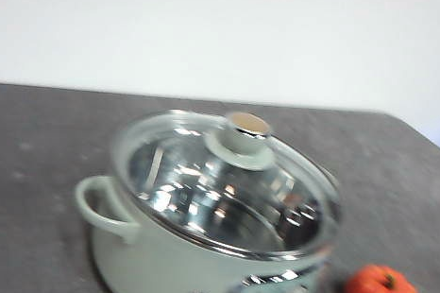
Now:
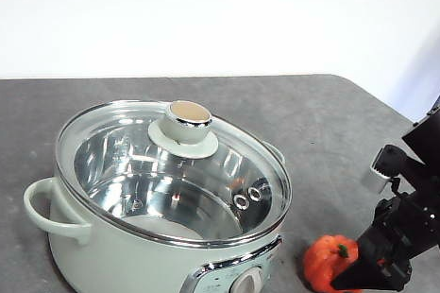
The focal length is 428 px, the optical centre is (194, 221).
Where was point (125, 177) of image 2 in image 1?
[173, 187]
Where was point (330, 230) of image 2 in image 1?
[375, 262]
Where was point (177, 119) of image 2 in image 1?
[236, 129]
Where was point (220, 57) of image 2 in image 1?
[272, 85]
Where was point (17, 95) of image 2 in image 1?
[74, 103]
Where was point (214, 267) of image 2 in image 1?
[258, 282]
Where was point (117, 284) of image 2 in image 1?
[157, 289]
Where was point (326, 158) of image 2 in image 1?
[374, 192]
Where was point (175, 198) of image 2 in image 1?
[219, 213]
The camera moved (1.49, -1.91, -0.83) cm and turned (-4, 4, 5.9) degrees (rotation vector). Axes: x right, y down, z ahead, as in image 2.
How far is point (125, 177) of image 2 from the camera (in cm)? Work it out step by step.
In image 1: (173, 187)
Lens distortion: small
Corrected for the turn = (173, 187) rotated by (4, -4, -5.9) degrees = (138, 160)
Parallax in y = 160 − 177 = -17 px
Pixels from centre = 160 − 221 = -61 px
Depth = (focal length × move down − pixels from centre × move ahead) / parallax = (428 × (-1.91) − (-61) × (-0.83)) / (-17) = (-817.48 − 50.63) / (-17) = -868.11 / (-17) = 51.1 cm
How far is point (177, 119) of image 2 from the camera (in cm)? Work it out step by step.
In image 1: (236, 129)
Lens distortion: small
Corrected for the turn = (236, 129) rotated by (4, -4, -5.9) degrees = (195, 95)
Parallax in y = 95 − 119 = -24 px
Pixels from centre = 95 − 221 = -126 px
Depth = (focal length × move down − pixels from centre × move ahead) / parallax = (428 × (-1.91) − (-126) × (-0.83)) / (-24) = (-817.48 − 104.58) / (-24) = -922.06 / (-24) = 38.4 cm
